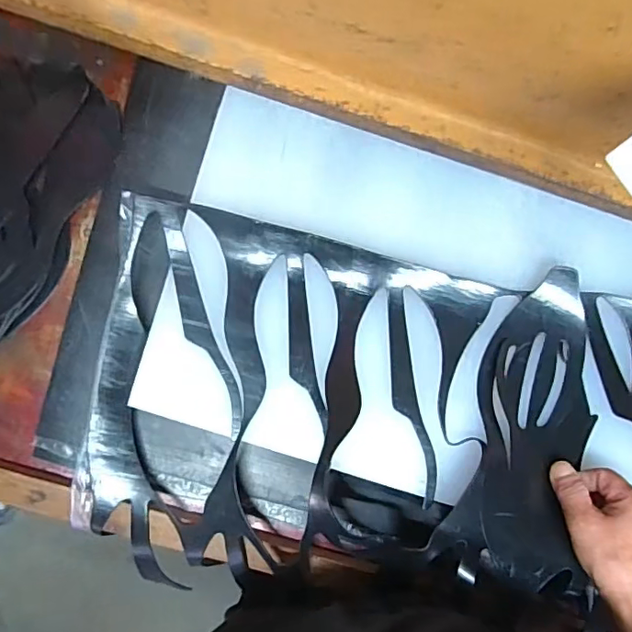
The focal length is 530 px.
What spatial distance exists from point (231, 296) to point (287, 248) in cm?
6.9

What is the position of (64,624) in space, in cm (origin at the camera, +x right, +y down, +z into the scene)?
(-68.8, 84.9, 135.7)

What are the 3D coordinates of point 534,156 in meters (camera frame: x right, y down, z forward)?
(0.189, -0.130, 0.482)

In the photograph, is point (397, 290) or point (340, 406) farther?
point (397, 290)

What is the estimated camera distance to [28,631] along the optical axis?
52.95 inches

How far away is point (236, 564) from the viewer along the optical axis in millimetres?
480

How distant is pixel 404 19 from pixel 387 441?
1.098 ft

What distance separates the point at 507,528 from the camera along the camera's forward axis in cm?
45.6

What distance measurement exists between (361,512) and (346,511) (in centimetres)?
1.5

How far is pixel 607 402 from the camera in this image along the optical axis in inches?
20.13

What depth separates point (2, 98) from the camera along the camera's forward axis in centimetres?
56.8

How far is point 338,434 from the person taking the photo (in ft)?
1.530

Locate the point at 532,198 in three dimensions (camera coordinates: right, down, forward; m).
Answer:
(0.214, -0.108, 0.543)

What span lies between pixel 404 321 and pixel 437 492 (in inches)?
6.70

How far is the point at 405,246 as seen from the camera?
536 millimetres

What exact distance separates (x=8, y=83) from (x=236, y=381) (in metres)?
0.353

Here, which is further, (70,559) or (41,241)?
(70,559)

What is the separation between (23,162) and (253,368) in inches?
11.50

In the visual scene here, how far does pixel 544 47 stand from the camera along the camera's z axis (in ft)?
1.252

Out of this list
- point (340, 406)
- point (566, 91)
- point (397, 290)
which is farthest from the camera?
point (397, 290)

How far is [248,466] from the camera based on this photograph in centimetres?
53.1

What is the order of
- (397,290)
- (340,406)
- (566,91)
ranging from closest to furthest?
(566,91) < (340,406) < (397,290)
